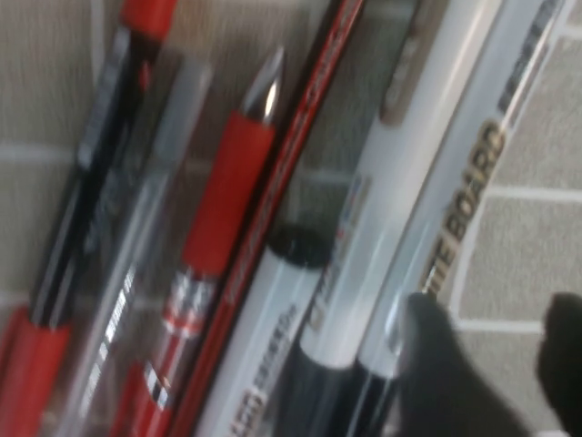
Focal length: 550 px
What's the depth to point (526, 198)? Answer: 156 millimeters
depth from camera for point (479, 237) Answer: 160 millimeters
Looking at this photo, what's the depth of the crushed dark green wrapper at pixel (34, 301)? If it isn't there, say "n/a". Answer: n/a
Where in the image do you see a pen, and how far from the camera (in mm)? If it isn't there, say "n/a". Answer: (473, 182), 124 millimeters
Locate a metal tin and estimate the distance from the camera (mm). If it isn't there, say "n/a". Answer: n/a
